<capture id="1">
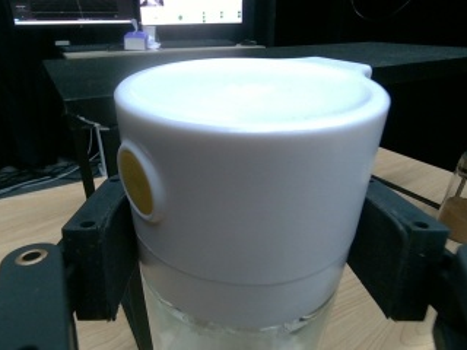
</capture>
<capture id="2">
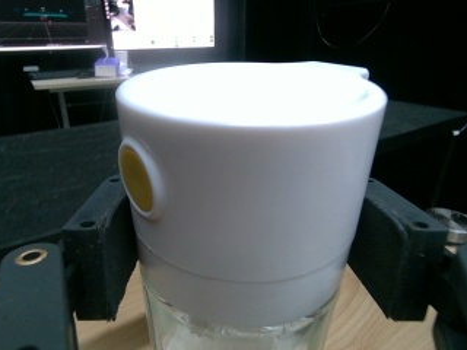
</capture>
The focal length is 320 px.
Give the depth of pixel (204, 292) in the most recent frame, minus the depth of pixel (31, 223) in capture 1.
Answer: -0.4 meters.
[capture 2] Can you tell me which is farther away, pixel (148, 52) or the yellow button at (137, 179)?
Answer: Pixel (148, 52).
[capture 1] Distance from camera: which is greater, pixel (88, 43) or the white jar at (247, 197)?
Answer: Pixel (88, 43).
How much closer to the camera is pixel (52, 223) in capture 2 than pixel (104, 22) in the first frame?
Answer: 1.5 meters.
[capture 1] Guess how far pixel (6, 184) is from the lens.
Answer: About 1.8 meters.
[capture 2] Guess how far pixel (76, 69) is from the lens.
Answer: About 1.7 meters.
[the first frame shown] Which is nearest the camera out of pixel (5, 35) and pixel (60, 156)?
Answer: Pixel (5, 35).
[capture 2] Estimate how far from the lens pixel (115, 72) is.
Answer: About 1.4 meters.
